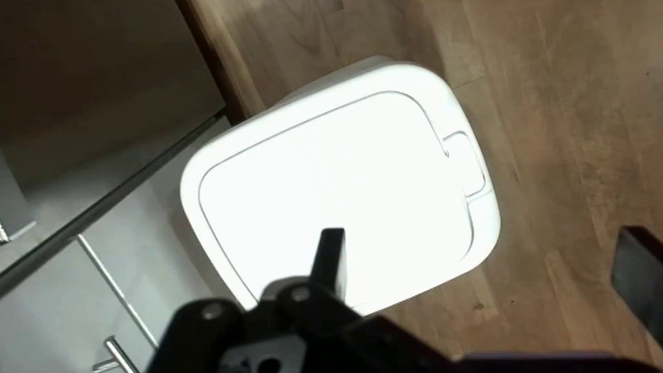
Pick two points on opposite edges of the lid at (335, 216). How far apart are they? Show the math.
Physical size ≈ 31.4 cm
Edge pixels: (227, 260), (451, 170)
Size in pixels = √((451 - 227)² + (260 - 170)²) = 241 px
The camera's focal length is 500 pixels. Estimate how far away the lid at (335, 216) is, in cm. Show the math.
Distance = focal length × physical size / size in pixels = 500 × 31.4 / 241 = 65.1 cm
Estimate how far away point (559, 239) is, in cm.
137.6
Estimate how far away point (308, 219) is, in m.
0.652
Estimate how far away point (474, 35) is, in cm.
116.7
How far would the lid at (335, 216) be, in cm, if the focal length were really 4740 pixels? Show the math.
Distance = focal length × physical size / size in pixels = 4740 × 31.4 / 241 = 617.6 cm
